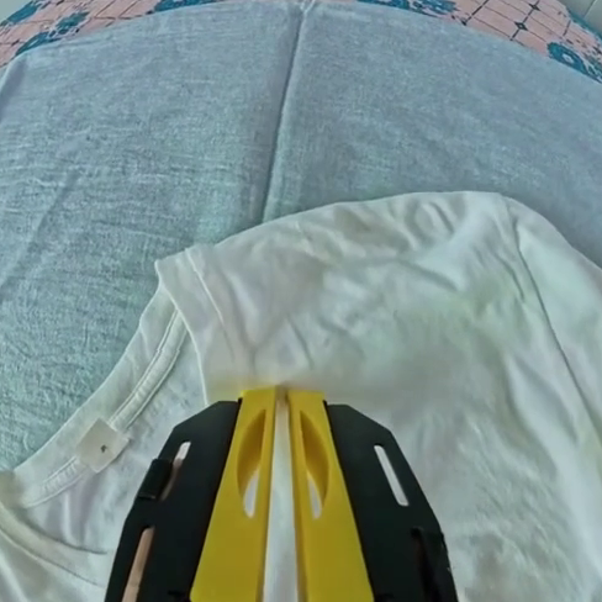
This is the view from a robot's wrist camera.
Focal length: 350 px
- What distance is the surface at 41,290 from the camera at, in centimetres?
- 25.0 centimetres
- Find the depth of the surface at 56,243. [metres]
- 0.259 metres
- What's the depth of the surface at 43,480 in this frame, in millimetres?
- 206 millimetres
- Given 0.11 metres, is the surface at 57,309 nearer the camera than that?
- No
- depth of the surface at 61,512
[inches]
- 7.9 inches
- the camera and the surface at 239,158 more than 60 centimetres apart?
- No
